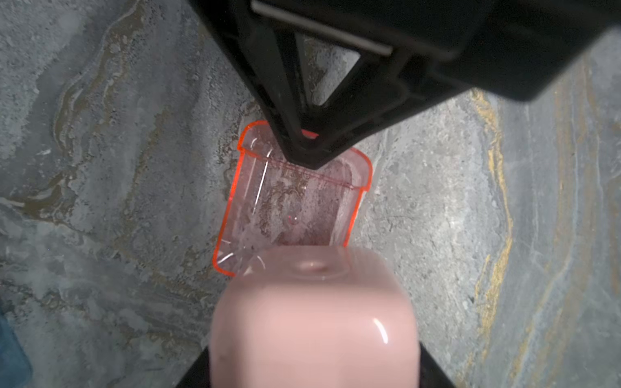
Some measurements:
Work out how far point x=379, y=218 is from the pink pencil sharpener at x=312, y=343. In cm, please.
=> 8.2
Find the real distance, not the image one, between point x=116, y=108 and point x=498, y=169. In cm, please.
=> 19.5
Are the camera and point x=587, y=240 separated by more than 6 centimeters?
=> yep
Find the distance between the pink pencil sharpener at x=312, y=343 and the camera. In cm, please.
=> 6.6
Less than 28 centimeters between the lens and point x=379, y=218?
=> yep
